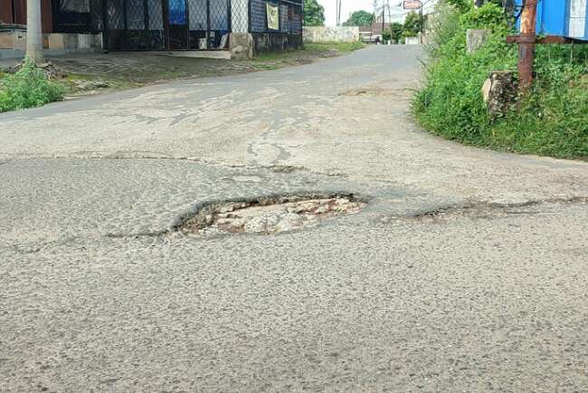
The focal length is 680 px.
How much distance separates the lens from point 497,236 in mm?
4074

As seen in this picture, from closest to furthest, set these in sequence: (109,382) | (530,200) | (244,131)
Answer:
(109,382), (530,200), (244,131)

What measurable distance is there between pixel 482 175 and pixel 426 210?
1306mm

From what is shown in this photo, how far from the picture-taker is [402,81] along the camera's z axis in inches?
555

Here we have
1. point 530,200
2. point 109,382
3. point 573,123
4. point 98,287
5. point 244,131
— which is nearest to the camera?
point 109,382

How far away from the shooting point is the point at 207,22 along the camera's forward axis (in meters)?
25.3

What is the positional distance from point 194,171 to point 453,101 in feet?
11.1

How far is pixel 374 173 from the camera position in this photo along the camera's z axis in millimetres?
5738

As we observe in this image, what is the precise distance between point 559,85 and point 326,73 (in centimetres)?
1058

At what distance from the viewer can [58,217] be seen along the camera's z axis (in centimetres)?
447

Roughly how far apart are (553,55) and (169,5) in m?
19.3

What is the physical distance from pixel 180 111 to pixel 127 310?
7.27 metres

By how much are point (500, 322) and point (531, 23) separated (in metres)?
5.61

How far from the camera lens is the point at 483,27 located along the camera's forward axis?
11414mm

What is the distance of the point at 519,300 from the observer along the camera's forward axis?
10.2 feet

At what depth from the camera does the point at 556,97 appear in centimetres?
707

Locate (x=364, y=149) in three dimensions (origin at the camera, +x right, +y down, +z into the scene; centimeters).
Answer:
(71, -47, 684)

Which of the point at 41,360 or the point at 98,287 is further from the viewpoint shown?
the point at 98,287

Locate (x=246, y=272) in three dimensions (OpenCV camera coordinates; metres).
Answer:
(-0.25, 0.39, 3.49)

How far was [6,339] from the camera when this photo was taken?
2760 millimetres

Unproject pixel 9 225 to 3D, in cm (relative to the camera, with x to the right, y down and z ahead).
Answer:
(-182, 19, 432)

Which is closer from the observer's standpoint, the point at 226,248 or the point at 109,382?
the point at 109,382

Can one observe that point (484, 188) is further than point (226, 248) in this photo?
Yes
